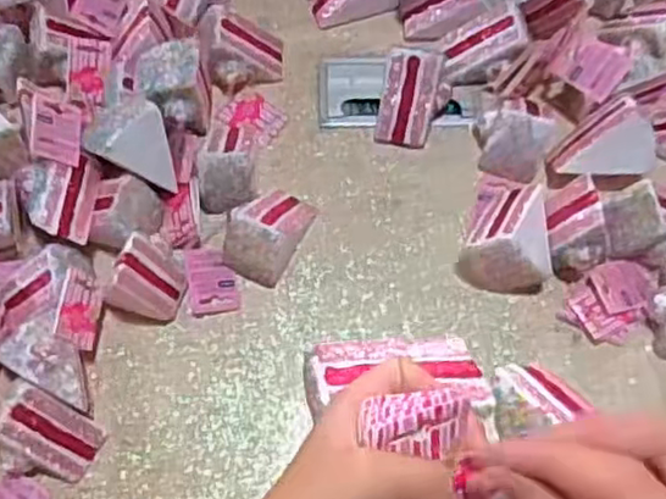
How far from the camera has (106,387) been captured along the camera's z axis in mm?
665

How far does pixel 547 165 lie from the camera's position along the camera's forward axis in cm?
75.7

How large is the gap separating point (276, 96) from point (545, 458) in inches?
22.76

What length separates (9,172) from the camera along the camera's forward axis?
651 mm

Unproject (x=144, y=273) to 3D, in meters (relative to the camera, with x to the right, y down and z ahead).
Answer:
(-0.156, 0.020, 0.649)

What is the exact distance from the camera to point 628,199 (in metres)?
0.701

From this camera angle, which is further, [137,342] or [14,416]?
[137,342]

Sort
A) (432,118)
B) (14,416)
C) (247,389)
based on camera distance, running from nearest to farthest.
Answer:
(14,416), (247,389), (432,118)

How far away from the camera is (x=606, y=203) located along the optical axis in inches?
28.12

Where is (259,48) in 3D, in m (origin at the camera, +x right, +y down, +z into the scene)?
(-0.073, -0.197, 0.779)

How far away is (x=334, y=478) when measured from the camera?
300 millimetres

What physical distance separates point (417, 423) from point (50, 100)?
0.495 m

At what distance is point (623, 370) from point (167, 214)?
420mm

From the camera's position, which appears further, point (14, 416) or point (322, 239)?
point (322, 239)

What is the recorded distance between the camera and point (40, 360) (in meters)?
0.611

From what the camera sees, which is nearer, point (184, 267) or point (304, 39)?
point (184, 267)

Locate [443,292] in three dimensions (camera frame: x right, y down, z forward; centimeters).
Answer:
(9.8, 3.8, 71.9)

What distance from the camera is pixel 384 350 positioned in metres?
0.406

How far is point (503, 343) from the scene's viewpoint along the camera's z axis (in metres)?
0.709

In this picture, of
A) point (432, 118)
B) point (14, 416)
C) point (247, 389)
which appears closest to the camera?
point (14, 416)

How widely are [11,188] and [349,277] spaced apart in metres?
0.301

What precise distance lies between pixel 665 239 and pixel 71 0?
60.1 cm

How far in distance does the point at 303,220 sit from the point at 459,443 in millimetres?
421
